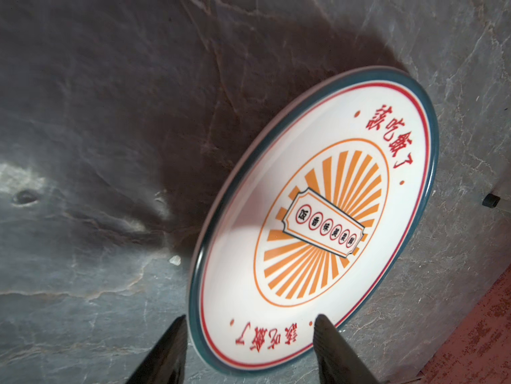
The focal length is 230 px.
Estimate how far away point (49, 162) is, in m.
0.081
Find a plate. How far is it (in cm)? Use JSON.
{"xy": [317, 210], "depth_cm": 13.3}
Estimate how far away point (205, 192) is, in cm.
11.2
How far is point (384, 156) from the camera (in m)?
0.141
